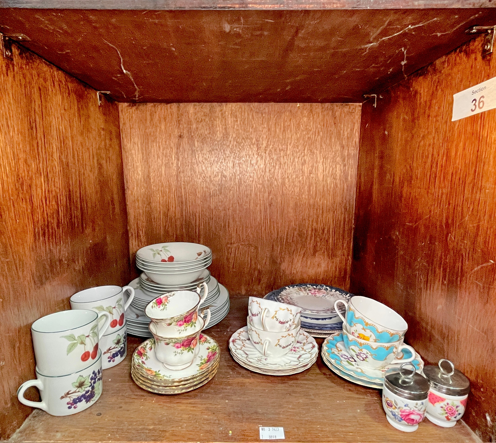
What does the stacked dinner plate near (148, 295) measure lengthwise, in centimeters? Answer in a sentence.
I'd guess 19.9 centimetres.

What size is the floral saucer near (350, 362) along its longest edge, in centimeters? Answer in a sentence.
It's 16.2 centimetres long.

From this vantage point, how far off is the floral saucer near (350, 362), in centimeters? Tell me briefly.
Somewhere near 60.4 centimetres.

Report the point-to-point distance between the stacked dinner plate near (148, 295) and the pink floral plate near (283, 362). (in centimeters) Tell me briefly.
Straight line: 29.4 centimetres.

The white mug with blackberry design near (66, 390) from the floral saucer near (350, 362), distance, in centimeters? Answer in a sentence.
I get 41.9 centimetres.

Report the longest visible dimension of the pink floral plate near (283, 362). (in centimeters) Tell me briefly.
Maybe 14.5 centimetres.

